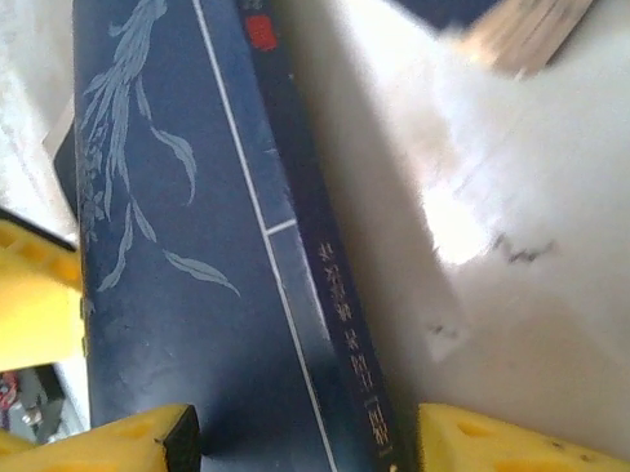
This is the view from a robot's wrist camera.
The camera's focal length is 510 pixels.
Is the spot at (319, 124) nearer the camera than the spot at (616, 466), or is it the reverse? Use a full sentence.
For the spot at (319, 124) versus the spot at (616, 466), closer to the camera is the spot at (616, 466).

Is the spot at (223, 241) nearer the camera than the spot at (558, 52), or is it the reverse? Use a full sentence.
For the spot at (223, 241) versus the spot at (558, 52), closer to the camera is the spot at (558, 52).

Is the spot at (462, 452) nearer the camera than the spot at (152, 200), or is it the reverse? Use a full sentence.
For the spot at (462, 452) versus the spot at (152, 200), closer to the camera is the spot at (462, 452).

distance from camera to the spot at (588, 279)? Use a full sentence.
Seen from the camera, the spot at (588, 279) lies at a depth of 71 mm.

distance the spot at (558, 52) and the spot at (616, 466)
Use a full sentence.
In the real scene, the spot at (558, 52) and the spot at (616, 466) are separated by 55 mm, point to point.

